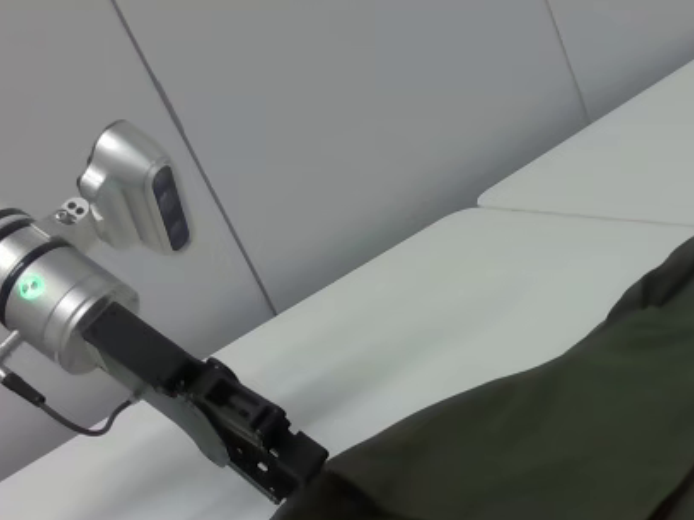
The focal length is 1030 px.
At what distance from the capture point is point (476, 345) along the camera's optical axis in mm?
702

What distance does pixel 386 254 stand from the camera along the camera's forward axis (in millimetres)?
986

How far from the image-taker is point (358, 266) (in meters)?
1.041

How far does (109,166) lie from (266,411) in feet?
0.640

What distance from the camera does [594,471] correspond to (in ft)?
1.616

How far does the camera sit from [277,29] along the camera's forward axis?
98.4 cm

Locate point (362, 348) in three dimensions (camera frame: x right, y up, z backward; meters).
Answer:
(0.012, -0.068, -0.789)

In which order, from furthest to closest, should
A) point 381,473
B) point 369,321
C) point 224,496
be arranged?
point 369,321 → point 224,496 → point 381,473

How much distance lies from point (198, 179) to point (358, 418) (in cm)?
37.6

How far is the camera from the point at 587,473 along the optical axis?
1.618 feet

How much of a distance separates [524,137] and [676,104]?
15.9 centimetres

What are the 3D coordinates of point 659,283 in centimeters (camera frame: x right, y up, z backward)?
(19.3, -1.5, -63.3)

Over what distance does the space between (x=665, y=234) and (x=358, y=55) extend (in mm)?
399

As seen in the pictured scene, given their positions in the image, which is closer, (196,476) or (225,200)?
(196,476)

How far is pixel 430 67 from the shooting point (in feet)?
3.420

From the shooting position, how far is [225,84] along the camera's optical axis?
38.32 inches

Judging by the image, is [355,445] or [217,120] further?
[217,120]

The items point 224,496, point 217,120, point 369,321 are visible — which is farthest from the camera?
point 217,120

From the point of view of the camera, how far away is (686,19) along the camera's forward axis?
114.0 centimetres

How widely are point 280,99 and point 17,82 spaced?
233mm

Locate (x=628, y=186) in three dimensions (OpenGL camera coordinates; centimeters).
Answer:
(23.4, 6.1, -85.7)

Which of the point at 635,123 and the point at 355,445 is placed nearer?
the point at 355,445

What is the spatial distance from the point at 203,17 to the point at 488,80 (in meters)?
0.298
